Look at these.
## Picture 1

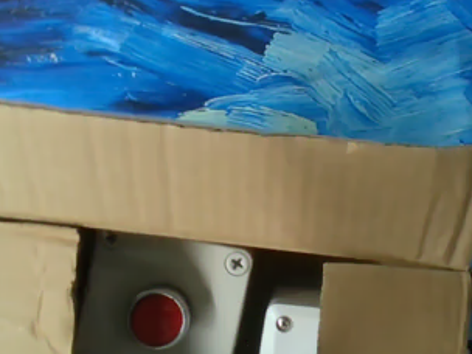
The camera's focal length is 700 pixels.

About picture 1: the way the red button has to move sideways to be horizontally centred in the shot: right.
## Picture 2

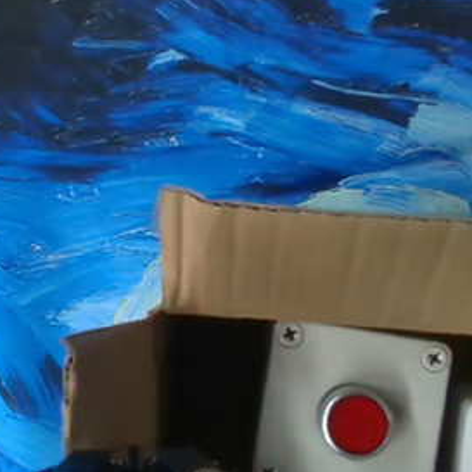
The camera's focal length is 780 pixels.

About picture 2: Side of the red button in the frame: right.
